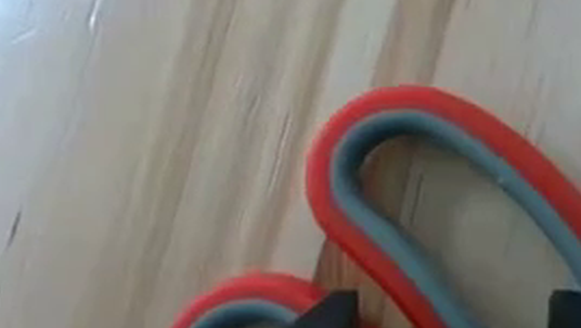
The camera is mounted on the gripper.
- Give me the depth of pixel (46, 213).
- Roughly 14.7 cm.
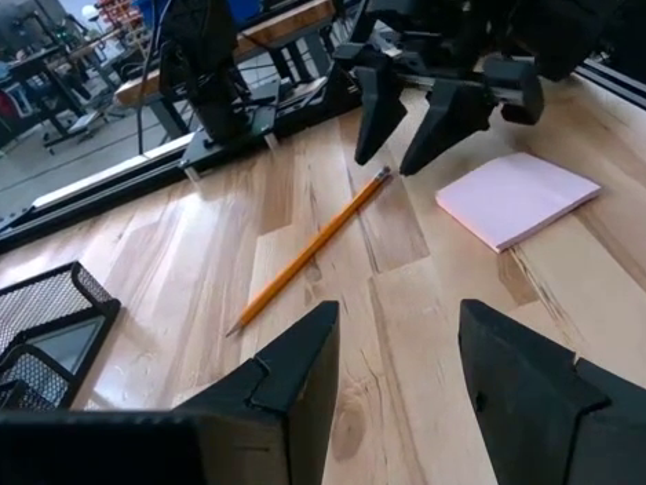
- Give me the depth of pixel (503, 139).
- Roughly 35.8 cm.
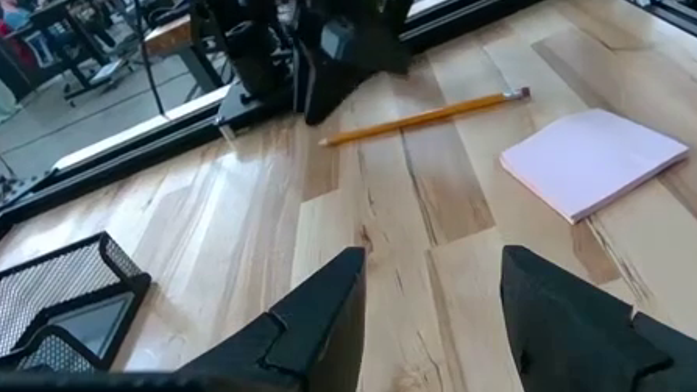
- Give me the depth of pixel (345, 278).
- Roughly 8.7 cm.
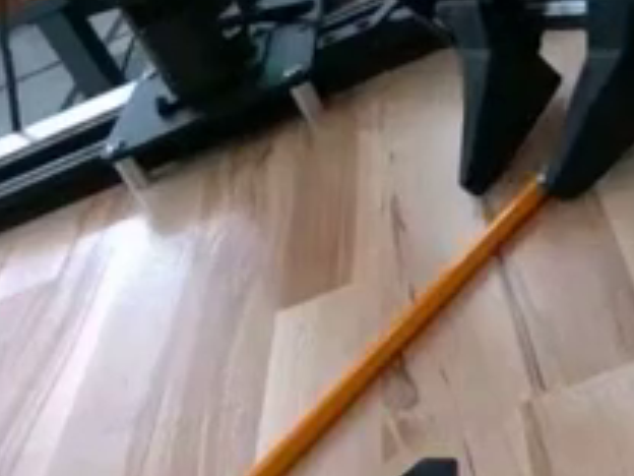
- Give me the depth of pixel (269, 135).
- Roughly 56.7 cm.
